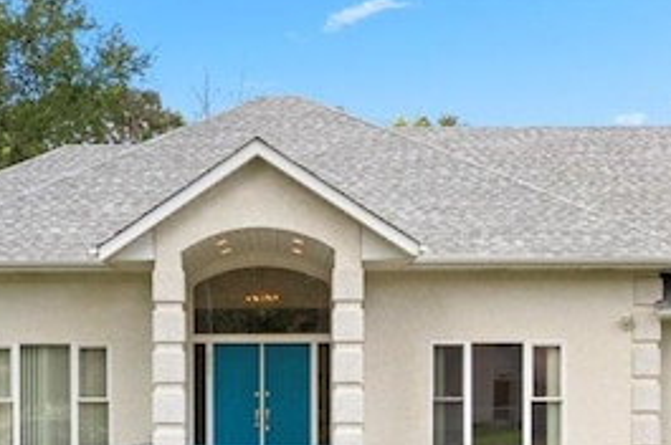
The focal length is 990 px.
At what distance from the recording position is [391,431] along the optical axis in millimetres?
13361

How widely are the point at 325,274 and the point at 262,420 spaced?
2327 millimetres

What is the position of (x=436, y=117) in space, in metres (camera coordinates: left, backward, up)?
(-3.86, -39.87, 4.00)

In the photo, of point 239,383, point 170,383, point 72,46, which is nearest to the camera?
point 170,383

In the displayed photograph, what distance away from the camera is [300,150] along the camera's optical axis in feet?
53.9

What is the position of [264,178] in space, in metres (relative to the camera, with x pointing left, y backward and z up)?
(0.86, -11.93, 0.52)

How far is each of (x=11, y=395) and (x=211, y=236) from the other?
155 inches

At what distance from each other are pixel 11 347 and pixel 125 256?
2.70 m

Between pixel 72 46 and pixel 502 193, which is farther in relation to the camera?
pixel 72 46

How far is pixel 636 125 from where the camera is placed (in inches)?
805

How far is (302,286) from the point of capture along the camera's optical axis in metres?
14.4

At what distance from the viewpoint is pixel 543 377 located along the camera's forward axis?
537 inches

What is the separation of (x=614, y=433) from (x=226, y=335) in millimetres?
5530

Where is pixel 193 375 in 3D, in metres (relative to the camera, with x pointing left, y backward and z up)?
(2.06, -14.11, -2.22)

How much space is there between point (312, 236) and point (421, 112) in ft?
87.2

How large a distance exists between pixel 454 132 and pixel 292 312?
22.6 feet

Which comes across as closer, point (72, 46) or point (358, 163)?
point (358, 163)

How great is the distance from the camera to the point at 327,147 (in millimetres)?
16653

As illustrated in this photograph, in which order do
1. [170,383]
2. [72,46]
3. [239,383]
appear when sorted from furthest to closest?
[72,46]
[239,383]
[170,383]

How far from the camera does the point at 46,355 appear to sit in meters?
13.3

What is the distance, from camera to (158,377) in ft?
38.1

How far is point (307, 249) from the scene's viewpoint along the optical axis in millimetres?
12799
